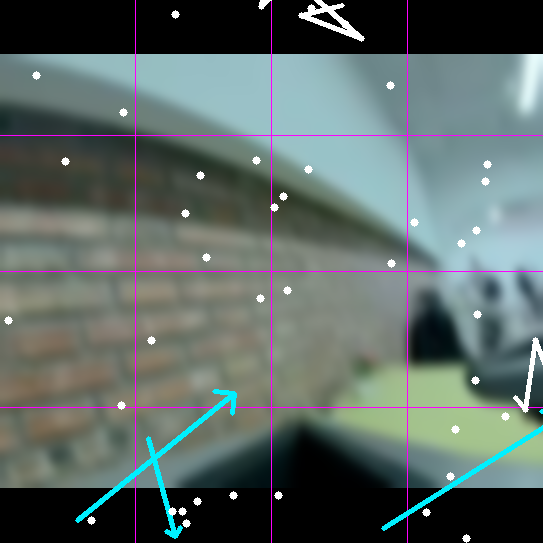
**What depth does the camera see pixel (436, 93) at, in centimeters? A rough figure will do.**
211 cm

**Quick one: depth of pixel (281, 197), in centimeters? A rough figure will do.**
79 cm

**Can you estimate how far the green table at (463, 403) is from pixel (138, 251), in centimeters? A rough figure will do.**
86 cm

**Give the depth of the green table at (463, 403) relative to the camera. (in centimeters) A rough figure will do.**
53 cm

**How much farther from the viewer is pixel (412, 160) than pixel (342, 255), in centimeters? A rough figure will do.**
168 cm

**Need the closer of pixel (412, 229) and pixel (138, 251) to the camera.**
pixel (138, 251)

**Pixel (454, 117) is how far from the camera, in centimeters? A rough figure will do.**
253 cm

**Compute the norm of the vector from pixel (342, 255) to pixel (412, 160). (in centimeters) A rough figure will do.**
252 cm

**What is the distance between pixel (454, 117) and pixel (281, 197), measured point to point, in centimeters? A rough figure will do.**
333 cm

